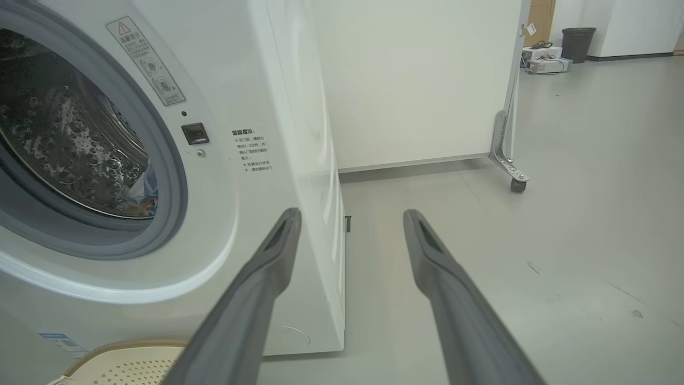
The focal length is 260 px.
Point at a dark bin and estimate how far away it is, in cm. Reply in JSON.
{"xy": [578, 36], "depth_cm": 223.2}
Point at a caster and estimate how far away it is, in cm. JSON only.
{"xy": [516, 185], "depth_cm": 82.0}
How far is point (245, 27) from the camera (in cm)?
19.3
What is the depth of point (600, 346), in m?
0.434
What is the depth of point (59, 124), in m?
0.476
